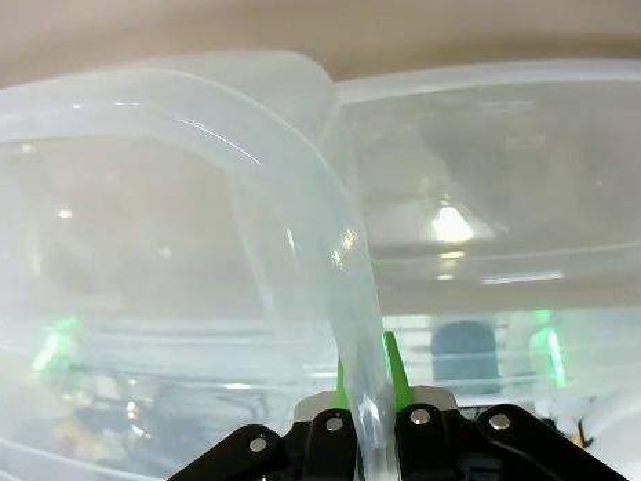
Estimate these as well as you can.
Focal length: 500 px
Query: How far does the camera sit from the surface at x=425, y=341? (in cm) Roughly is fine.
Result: Approximately 40 centimetres
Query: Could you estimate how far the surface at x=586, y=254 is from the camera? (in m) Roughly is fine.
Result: Approximately 0.34 metres
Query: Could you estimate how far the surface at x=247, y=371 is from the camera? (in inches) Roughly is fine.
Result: Approximately 10 inches
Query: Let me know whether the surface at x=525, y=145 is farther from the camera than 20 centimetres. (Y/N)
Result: Y
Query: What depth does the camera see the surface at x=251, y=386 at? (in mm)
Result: Approximately 259 millimetres
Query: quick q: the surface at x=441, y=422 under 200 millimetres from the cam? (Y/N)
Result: Y
